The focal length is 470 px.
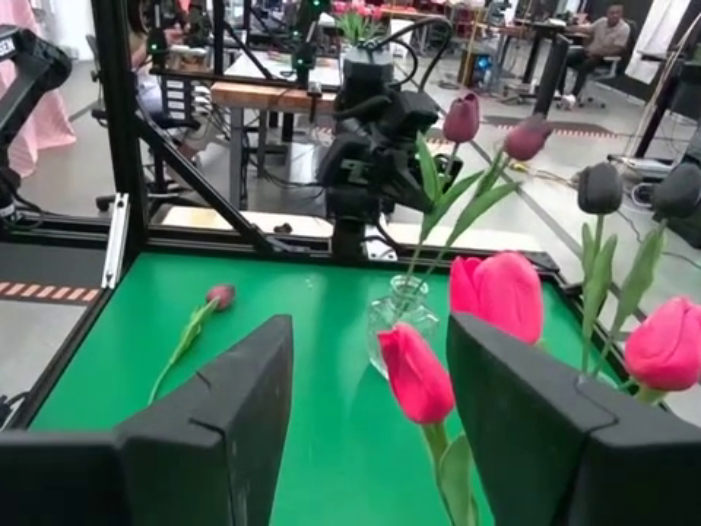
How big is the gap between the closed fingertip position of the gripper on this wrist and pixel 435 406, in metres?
0.109

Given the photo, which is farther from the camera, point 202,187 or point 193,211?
point 193,211

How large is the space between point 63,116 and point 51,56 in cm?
308.3

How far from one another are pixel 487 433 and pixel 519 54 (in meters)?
6.350

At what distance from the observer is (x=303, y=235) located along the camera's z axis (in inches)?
33.50

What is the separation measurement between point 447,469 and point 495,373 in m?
0.152

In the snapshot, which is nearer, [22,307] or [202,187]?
[202,187]

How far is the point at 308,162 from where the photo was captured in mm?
3096

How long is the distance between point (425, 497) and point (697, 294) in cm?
270.0

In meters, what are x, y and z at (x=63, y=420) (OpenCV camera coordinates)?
(-0.305, 0.167, 0.481)

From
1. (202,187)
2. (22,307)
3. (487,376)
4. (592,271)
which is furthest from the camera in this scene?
(22,307)

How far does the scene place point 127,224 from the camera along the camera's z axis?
2.408ft

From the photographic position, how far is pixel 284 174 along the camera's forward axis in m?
3.001

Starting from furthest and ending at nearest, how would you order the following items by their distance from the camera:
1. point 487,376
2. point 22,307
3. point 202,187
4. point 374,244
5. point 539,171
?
point 539,171 → point 22,307 → point 374,244 → point 202,187 → point 487,376

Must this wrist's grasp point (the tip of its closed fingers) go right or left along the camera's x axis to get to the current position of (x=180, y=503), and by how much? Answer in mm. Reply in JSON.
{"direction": "left", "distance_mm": 20}

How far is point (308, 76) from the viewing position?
1926mm

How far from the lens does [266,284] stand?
2.450 feet

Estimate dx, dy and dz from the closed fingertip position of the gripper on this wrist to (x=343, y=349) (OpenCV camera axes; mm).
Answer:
(-13, 99, 529)

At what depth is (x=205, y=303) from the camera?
2.227ft

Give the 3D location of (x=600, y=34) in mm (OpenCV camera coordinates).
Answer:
(2510, -2301, 4880)

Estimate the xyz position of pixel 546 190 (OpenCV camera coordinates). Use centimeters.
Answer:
(145.7, -54.1, 362.2)

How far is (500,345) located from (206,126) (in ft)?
8.754

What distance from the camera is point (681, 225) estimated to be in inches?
126.31

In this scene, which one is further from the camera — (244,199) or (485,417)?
(244,199)

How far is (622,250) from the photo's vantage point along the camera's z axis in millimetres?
2901

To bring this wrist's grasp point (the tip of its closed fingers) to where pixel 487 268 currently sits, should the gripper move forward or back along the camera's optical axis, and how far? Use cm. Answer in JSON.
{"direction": "forward", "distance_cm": 10.1}
